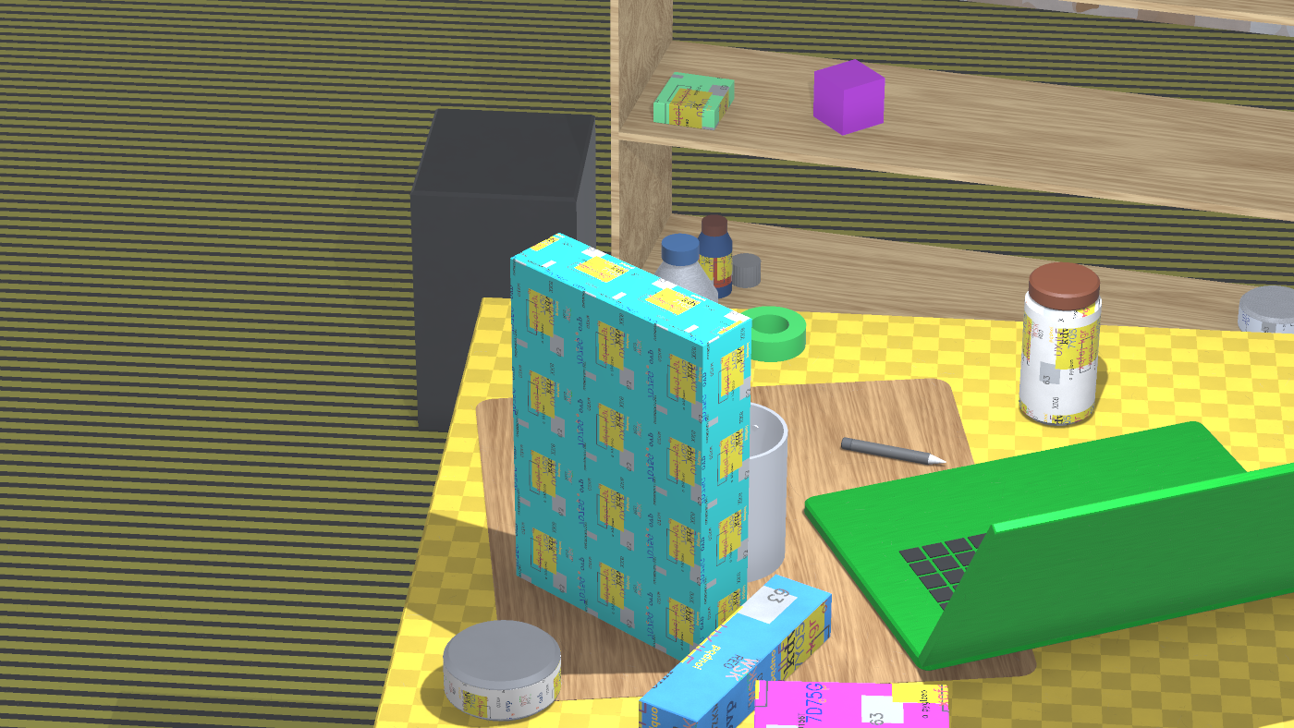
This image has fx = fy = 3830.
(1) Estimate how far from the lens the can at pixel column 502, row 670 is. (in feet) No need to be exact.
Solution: 9 ft
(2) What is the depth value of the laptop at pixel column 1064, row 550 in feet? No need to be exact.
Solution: 9 ft
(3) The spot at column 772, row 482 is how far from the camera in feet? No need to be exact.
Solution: 9 ft
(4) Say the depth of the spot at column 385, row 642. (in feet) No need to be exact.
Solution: 14 ft
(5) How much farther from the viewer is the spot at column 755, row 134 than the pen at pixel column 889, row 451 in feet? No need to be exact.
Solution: 4 ft
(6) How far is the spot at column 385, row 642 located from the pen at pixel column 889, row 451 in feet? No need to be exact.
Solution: 5 ft
